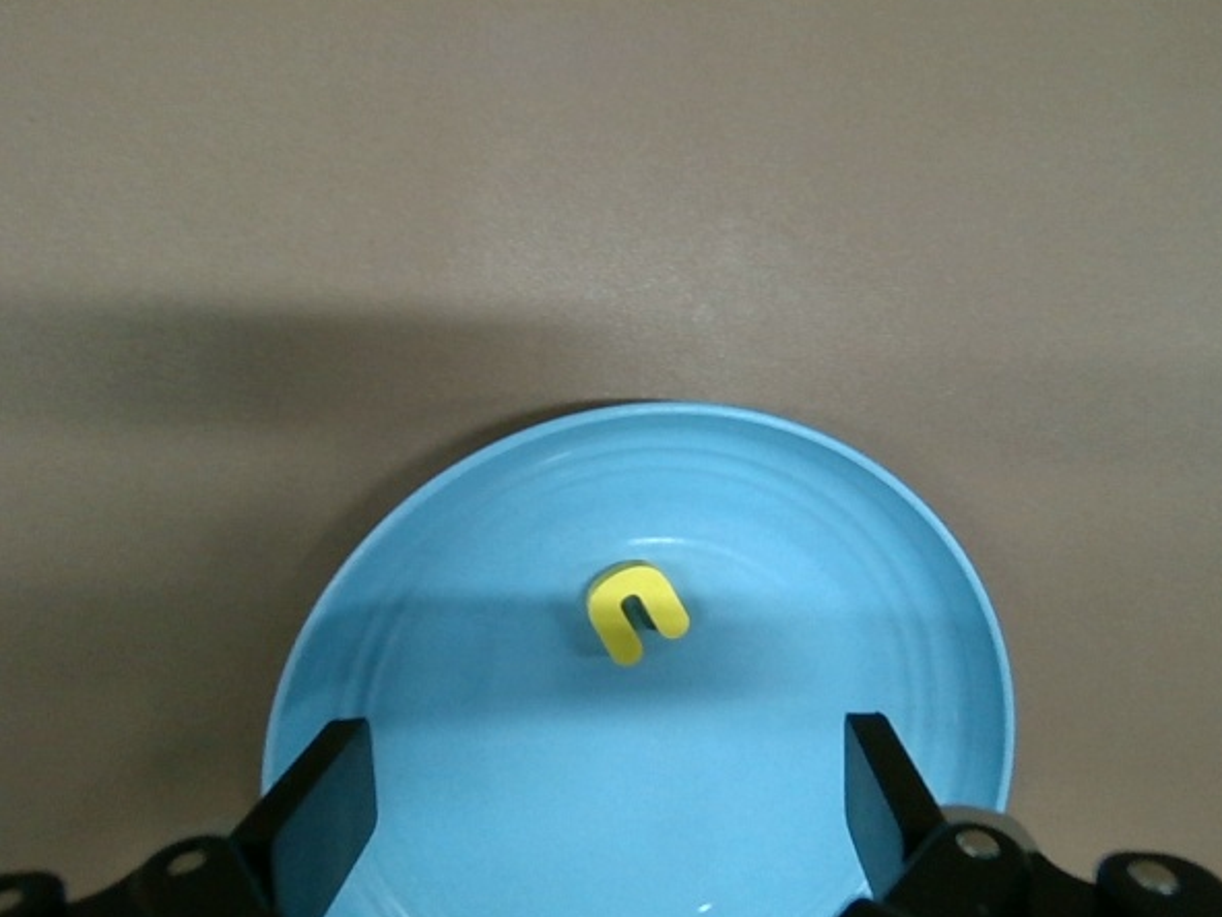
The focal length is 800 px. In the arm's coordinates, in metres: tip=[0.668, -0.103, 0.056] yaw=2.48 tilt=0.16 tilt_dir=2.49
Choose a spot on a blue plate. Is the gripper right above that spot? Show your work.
Blue plate: at (564, 787)
Going straight down, the gripper lands at: (588, 632)
Gap right in the image ~ -0.008 m
Gap up in the image ~ -0.045 m
Image right, in the arm's axes = (cos(yaw), sin(yaw)) = (cos(2.48), sin(2.48)) = (-0.789, 0.614)
Image up, in the arm's axes = (-sin(yaw), cos(yaw)) = (-0.614, -0.789)
Move = gap right * image right + gap up * image up = -0.008 * (-0.789, 0.614) + (-0.045) * (-0.614, -0.789) = (0.034, 0.031) m
Target = tip + move = (0.668, -0.103) + (0.034, 0.031) = (0.702, -0.072) m
Length of the move = sqrt(0.034**2 + 0.031**2) = 0.046 m
Lined up (within 0.02 m)? 0.046 >= 0.02, so no
